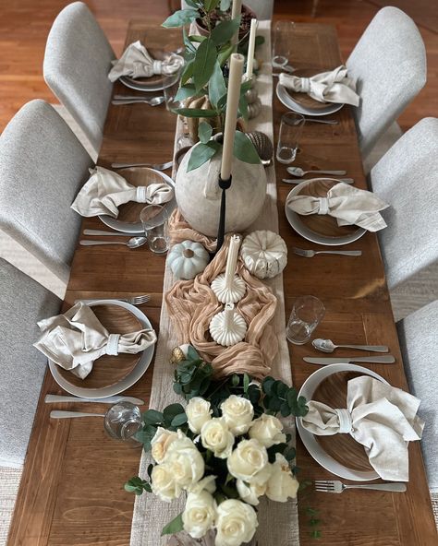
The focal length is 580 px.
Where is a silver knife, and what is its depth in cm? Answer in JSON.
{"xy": [98, 400], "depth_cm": 141.1}
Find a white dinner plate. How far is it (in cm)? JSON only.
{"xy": [311, 438], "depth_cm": 136.6}
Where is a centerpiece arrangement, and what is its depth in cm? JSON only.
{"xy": [219, 451], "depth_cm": 100.3}
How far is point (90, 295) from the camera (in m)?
1.583
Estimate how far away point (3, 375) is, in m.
1.434
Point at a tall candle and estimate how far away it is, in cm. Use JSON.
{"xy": [231, 112], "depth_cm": 110.6}
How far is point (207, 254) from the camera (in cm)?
157.4
